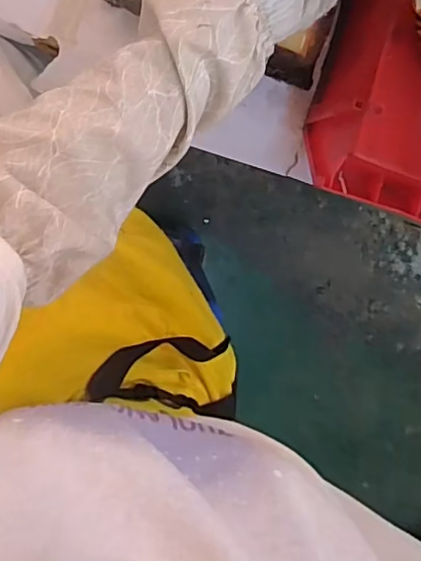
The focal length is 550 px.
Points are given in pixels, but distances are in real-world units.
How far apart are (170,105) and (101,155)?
0.185ft

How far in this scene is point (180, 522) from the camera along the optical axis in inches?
10.16

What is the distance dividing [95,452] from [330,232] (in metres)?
1.26

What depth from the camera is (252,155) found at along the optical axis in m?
0.55

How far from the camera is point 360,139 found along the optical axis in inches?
18.04

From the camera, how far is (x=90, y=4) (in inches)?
19.33

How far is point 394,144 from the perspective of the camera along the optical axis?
0.46m

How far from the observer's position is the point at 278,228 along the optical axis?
141.3cm

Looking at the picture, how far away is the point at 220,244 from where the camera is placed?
1400 millimetres

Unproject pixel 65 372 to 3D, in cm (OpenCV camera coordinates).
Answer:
(-11.4, 6.4, 46.0)

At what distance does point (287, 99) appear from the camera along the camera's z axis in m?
0.55

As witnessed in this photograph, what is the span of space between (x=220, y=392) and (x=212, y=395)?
0.046ft

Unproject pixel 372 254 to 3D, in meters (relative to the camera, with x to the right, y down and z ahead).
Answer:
(0.423, -0.088, 1.502)

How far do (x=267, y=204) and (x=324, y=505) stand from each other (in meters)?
1.13

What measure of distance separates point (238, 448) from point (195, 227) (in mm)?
1075

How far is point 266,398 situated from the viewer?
1.48 m

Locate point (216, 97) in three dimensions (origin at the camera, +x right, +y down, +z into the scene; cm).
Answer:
(0.5, -12.8, 36.3)

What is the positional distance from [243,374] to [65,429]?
1.21 meters
